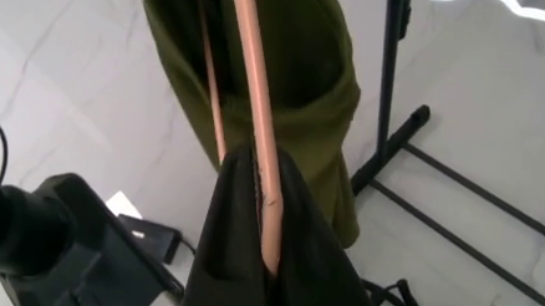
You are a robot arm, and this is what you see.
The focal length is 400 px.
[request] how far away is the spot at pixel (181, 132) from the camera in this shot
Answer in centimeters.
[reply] 129.1 cm.
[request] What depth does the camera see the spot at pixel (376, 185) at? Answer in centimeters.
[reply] 112.3 cm.
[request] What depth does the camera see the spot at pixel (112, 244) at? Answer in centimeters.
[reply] 41.3 cm.
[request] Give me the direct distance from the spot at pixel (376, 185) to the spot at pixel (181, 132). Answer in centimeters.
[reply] 61.9 cm.
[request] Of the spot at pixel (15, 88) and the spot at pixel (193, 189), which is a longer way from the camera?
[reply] The spot at pixel (15, 88).
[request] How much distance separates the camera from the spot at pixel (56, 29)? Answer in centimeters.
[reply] 165.5 cm.
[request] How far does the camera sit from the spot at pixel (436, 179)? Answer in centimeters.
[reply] 111.3 cm.
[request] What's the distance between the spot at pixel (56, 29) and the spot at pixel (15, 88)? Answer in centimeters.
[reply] 32.3 cm.
